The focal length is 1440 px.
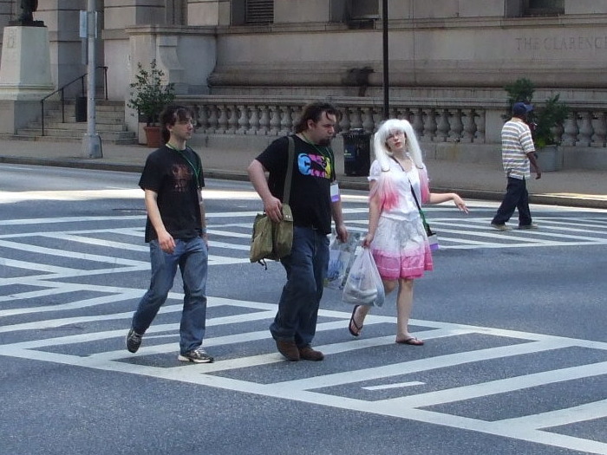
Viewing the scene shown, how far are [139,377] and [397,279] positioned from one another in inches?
88.7

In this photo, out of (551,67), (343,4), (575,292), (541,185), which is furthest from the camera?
(343,4)

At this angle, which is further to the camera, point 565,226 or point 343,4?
point 343,4

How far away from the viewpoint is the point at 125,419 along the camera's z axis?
7988 millimetres

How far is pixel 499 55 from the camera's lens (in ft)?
109

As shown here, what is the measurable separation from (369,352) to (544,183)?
16.2 m

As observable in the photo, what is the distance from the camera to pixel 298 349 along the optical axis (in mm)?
9727

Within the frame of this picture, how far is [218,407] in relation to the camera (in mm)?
8250

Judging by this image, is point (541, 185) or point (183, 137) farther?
point (541, 185)

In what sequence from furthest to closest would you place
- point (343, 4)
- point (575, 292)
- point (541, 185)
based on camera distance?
point (343, 4) > point (541, 185) > point (575, 292)

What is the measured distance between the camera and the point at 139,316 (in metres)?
9.67

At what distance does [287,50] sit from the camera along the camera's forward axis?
38.1 metres

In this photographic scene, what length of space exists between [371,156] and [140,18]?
43.8 feet

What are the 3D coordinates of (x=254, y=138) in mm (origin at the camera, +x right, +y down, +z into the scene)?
(-1180, -2152, 34688)

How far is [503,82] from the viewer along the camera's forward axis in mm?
32531

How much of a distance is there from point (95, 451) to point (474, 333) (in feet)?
13.7

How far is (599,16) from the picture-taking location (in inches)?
1224

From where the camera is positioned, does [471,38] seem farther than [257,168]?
Yes

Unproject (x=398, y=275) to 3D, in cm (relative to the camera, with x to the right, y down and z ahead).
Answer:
(68, 34, 1034)

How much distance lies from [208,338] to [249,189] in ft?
48.2

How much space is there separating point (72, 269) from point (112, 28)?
2835 cm

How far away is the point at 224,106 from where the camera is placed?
35656 mm

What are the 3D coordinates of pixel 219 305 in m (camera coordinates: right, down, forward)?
(-0.70, 0.66, 12.11)
